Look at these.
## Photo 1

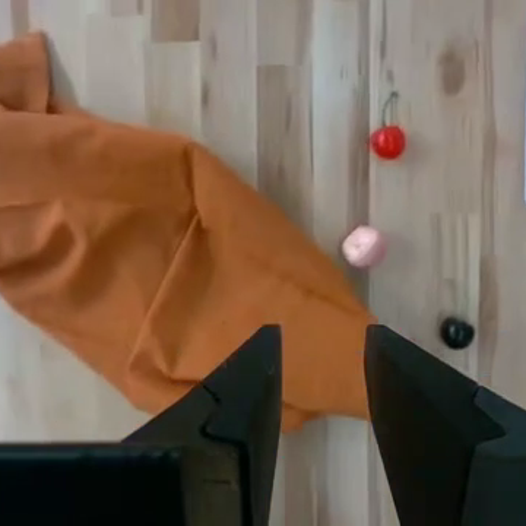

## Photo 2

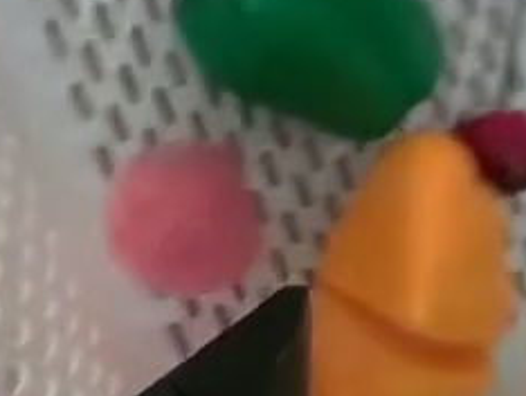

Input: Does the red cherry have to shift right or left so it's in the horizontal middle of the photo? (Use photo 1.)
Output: left
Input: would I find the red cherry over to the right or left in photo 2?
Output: right
